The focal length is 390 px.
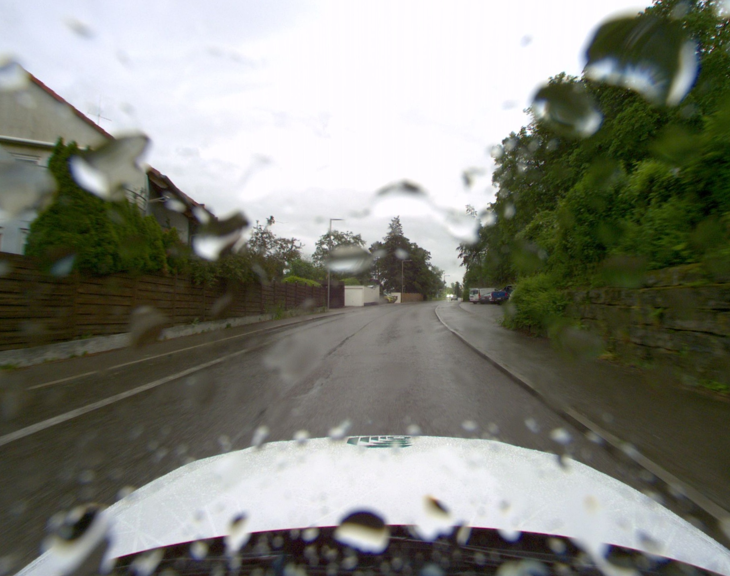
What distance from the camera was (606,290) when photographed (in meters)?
8.52

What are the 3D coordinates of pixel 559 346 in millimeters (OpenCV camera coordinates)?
(4918, 1466, 9711)

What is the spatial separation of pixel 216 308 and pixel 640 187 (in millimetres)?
14341

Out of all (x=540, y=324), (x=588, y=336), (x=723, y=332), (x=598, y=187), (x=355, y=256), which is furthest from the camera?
(x=355, y=256)

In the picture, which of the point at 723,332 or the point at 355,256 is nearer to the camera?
the point at 723,332

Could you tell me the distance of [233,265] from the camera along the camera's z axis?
50.5 feet

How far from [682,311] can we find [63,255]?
1194 centimetres

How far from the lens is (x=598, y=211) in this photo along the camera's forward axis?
963cm

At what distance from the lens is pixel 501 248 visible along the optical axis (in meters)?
58.8

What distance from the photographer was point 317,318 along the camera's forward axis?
24326 mm

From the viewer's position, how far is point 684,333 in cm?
600

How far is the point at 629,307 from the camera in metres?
7.76

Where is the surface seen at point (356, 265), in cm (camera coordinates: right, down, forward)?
(-150, -418, 7469)

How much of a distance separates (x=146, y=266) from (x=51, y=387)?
16.4 ft

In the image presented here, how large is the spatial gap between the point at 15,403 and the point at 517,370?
7.90 meters

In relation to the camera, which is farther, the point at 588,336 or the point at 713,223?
the point at 588,336

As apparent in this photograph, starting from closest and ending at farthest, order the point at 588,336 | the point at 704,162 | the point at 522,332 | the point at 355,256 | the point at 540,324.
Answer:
the point at 704,162 < the point at 588,336 < the point at 540,324 < the point at 522,332 < the point at 355,256

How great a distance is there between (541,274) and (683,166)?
5.69m

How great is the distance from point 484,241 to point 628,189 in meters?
60.2

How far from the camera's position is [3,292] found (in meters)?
7.28

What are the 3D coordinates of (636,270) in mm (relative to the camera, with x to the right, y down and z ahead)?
(5762, -368, 8120)

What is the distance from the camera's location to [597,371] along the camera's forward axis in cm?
673
